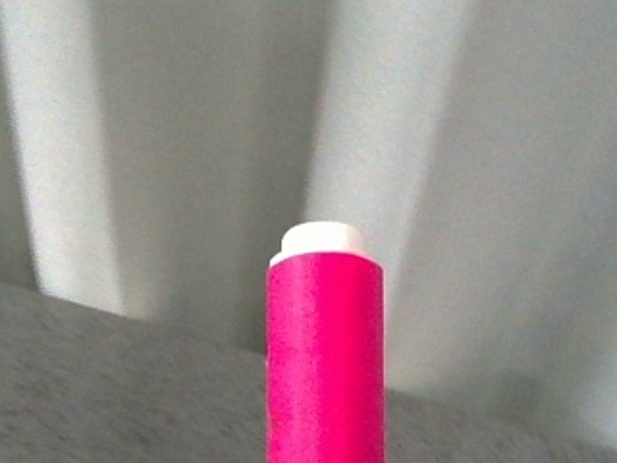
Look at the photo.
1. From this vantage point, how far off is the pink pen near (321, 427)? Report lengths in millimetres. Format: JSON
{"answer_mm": 91}
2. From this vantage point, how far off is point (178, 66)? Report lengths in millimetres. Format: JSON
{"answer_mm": 345}
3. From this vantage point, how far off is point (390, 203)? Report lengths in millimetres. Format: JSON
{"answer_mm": 318}
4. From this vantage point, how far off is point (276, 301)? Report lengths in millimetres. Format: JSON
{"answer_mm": 101}
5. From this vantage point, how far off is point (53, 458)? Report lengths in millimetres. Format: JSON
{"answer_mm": 318}
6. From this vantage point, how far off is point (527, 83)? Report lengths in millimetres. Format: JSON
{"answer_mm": 295}
